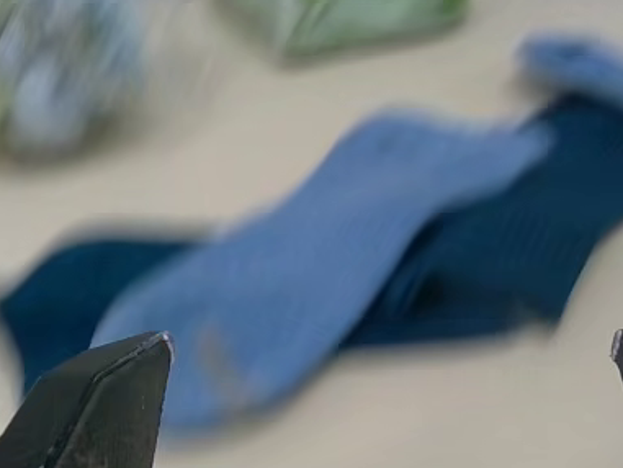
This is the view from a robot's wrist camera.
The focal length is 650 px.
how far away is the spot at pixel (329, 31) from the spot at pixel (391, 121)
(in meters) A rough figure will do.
0.13

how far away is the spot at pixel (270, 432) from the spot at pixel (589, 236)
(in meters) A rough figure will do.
0.13

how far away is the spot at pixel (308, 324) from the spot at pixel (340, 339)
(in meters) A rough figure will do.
0.01

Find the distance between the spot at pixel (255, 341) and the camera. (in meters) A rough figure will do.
0.20

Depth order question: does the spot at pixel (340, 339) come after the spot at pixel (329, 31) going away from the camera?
no

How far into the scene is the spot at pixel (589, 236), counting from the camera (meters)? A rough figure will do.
0.23

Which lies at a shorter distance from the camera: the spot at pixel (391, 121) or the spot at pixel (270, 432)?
spot at pixel (270, 432)

